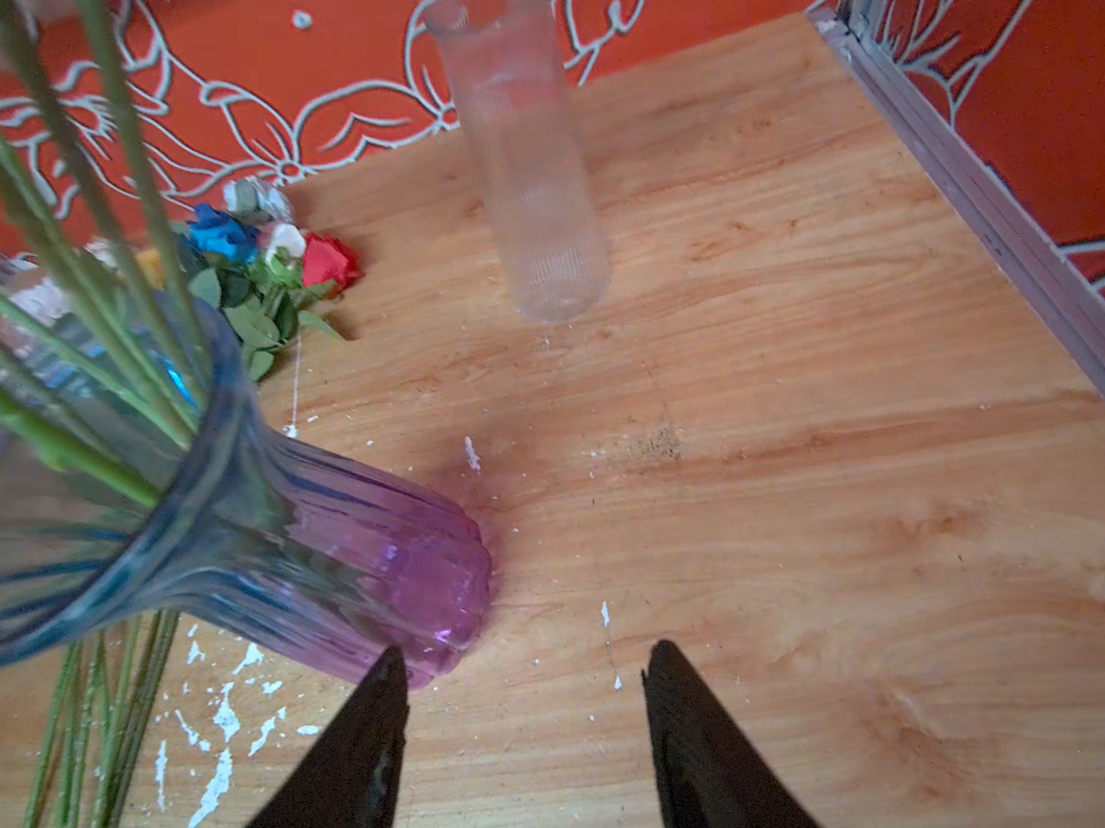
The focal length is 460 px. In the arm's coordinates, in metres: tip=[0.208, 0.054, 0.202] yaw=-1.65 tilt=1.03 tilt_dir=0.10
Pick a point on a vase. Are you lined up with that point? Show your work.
Vase: pixel (304, 550)
Going straight down, the gripper lands at: (626, 682)
Error right in the image ≈ -0.094 m
Error up in the image ≈ 0.038 m
Image right, in the arm's axes = (cos(yaw), sin(yaw)) = (cos(-1.65), sin(-1.65)) = (-0.079, -0.997)
Image up, in the arm's axes = (-sin(yaw), cos(yaw)) = (0.997, -0.079)
Move = error right × image right + error up × image up = -0.094 × (-0.079, -0.997) + 0.038 × (0.997, -0.079) = (0.045, 0.091) m
Goal = tip + move = (0.208, 0.054) + (0.045, 0.091) = (0.253, 0.145) m
Length of the move = √(0.045² + 0.091²) = 0.102 m
Lined up (within 0.02 m)? 0.102 ≥ 0.02, so no
